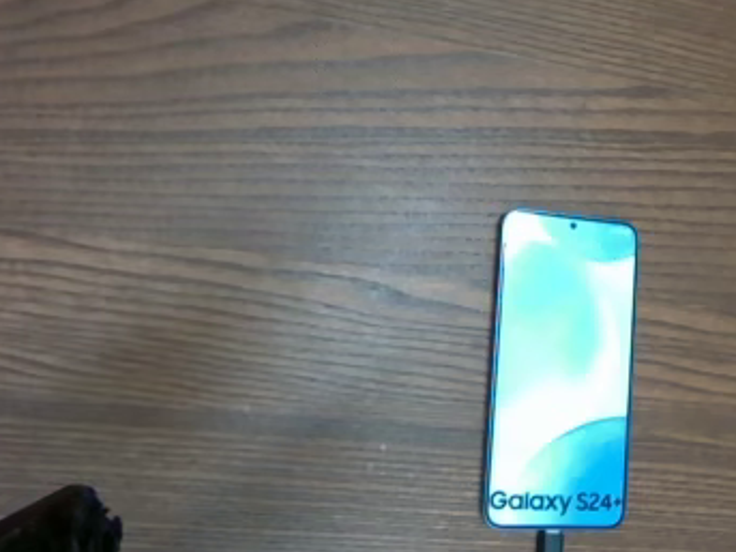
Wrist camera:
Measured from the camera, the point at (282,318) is 0.334 m away.
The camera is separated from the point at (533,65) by 0.361 m.
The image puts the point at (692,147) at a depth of 0.371 m.
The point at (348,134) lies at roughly 0.345 m from the camera.
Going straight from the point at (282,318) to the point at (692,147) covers 0.242 m.
